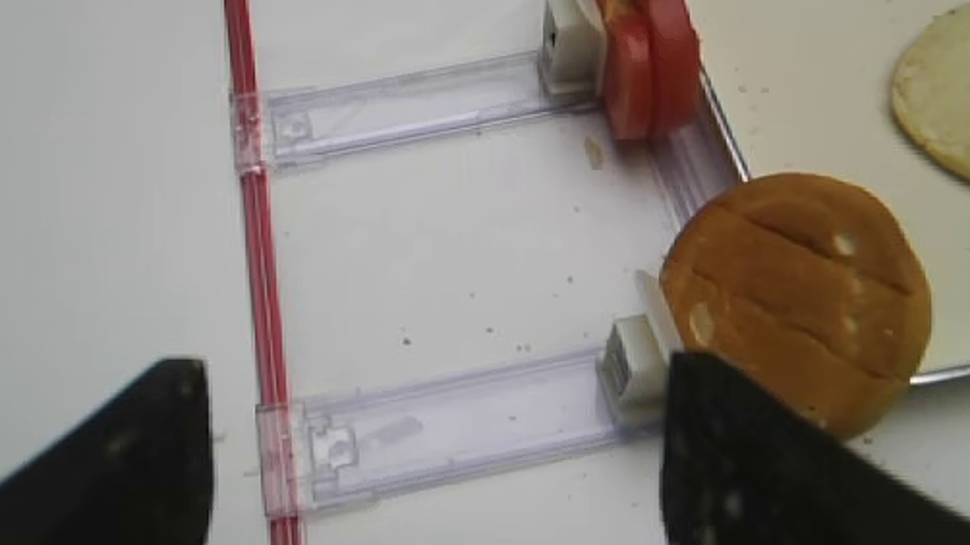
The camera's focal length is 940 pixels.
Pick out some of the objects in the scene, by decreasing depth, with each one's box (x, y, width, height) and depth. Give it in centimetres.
1. red tomato slice: [601, 12, 54, 129], 33.7 cm
2. round flat patty: [661, 174, 270, 265], 28.7 cm

